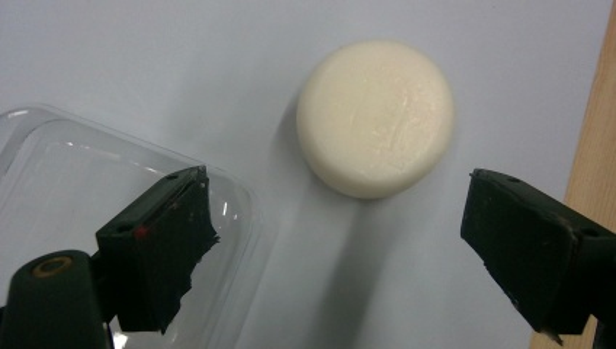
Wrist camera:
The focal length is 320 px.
**Hey, how wide's the soap at (375, 115)? Use m. Tell me briefly.**
The soap at (375, 115) measures 0.064 metres across.

